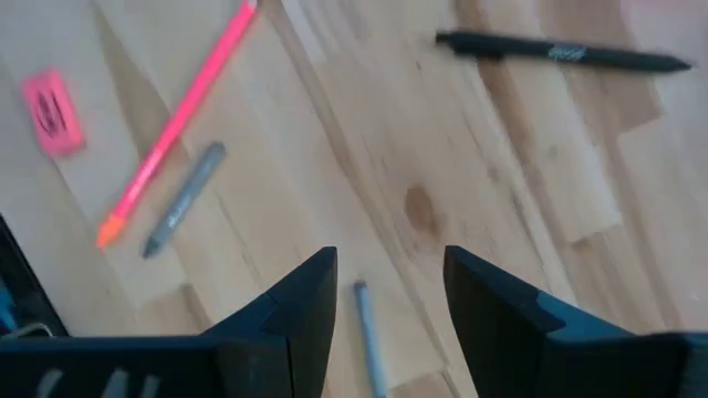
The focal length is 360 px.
Is the grey crayon at column 371, row 345 in excess of 480mm from the lens? Answer yes or no.
no
distance camera the spot at pixel column 638, row 158
In mm, please. Reply in plain English.
Roughly 214mm.
I wonder if the spot at pixel column 82, row 313 is further away from the camera than the spot at pixel column 547, row 56. Answer yes or no.
yes
distance camera the spot at pixel column 318, row 192
In mm, please. Reply in plain English.
224mm from the camera.
Is the spot at pixel column 605, row 104 more distant from the camera than 510mm? Answer yes or no.
no
How far from the camera would you say the spot at pixel column 295, row 198 is? In mm, please. Reply in plain English.
Around 225mm.
